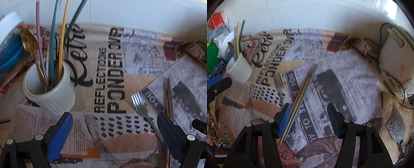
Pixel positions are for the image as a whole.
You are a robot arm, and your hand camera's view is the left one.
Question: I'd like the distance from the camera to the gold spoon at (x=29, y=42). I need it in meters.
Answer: It's about 0.175 meters away.

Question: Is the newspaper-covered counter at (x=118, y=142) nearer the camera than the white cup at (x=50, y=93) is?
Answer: Nope.

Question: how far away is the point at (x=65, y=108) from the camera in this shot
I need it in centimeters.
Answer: That's 22.2 centimeters.

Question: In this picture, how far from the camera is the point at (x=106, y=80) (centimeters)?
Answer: 29.2 centimeters, roughly.

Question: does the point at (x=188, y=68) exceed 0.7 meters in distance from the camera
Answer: Nope.

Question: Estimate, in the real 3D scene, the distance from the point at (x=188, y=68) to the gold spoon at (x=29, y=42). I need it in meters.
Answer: About 0.468 meters.

